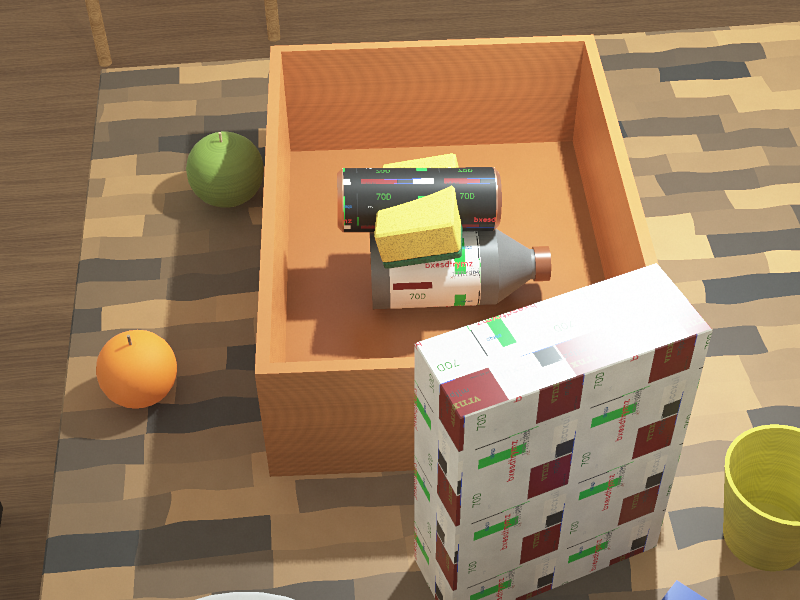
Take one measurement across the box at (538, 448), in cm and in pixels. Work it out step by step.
True size: about 19.0 cm
Edges: (415, 489), (695, 396)
Apparent size = sqrt((695 - 415)^2 + (489 - 396)^2) = 295 px
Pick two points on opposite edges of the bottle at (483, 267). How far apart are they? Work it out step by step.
True size: about 15.2 cm
Edges: (371, 270), (550, 266)
Apparent size = sqrt((550 - 371)^2 + (270 - 266)^2) = 179 px
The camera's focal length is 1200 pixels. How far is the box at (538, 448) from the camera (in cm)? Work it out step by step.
Depth = focal length * true size / apparent size = 1200 * 19.0 / 295 = 77.3 cm
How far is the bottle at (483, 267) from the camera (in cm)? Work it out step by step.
Depth = focal length * true size / apparent size = 1200 * 15.2 / 179 = 101.9 cm
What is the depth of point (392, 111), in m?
1.161
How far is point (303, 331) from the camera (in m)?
1.022
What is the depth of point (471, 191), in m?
0.978
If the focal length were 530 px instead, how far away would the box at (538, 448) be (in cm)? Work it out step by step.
Depth = focal length * true size / apparent size = 530 * 19.0 / 295 = 34.1 cm
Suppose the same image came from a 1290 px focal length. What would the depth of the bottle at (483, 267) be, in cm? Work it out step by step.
Depth = focal length * true size / apparent size = 1290 * 15.2 / 179 = 109.5 cm
